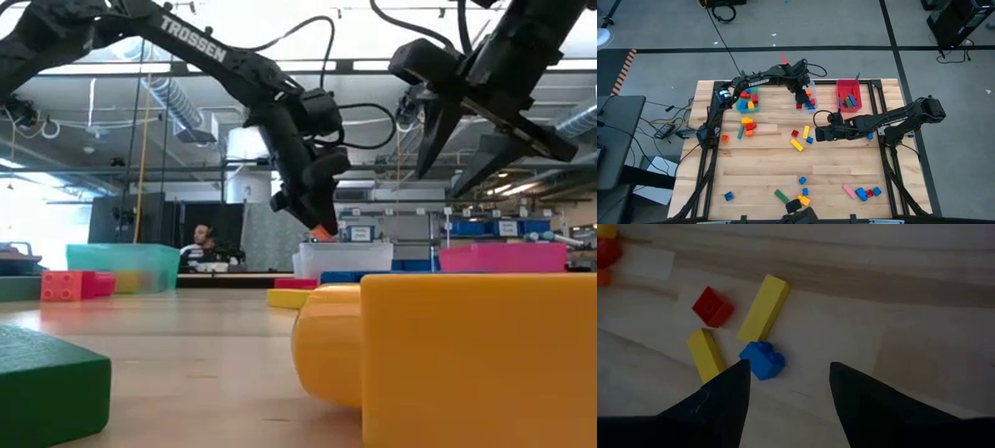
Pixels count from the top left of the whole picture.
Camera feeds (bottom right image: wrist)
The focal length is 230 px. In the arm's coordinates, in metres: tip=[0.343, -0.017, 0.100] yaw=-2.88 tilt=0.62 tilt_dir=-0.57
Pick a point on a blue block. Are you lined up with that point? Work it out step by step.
Blue block: pixel (763, 359)
Going straight down, the gripper lands at: (836, 359)
Offset right in the picture ≈ -0.057 m
Offset up in the picture ≈ 0.000 m
Picture right, in the arm's axes = (cos(yaw), sin(yaw)) = (cos(-2.88), sin(-2.88)) = (-0.966, -0.259)
Picture up, in the arm's axes = (-sin(yaw), cos(yaw)) = (0.259, -0.966)
Move = offset right × picture right + offset up × picture up = -0.057 × (-0.966, -0.259) + 0.000 × (0.259, -0.966) = (0.055, 0.015) m
New position = tip + move = (0.343, -0.017) + (0.055, 0.015) = (0.398, -0.002) m
Distance to move = √(0.055² + 0.015²) = 0.057 m
Lined up (within 0.02 m)? 0.057 ≥ 0.02, so no
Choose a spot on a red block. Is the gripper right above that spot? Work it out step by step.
Red block: pixel (712, 307)
Going straight down, the gripper lands at: (836, 359)
Offset right in the picture ≈ -0.122 m
Offset up in the picture ≈ 0.053 m
Picture right, in the arm's axes = (cos(yaw), sin(yaw)) = (cos(-2.88), sin(-2.88)) = (-0.966, -0.259)
Picture up, in the arm's axes = (-sin(yaw), cos(yaw)) = (0.259, -0.966)
Move = offset right × picture right + offset up × picture up = -0.122 × (-0.966, -0.259) + 0.053 × (0.259, -0.966) = (0.132, -0.020) m
New position = tip + move = (0.343, -0.017) + (0.132, -0.020) = (0.475, -0.037) m
Distance to move = √(0.132² + (-0.020)²) = 0.134 m
Lined up (within 0.02 m)? 0.134 ≥ 0.02, so no
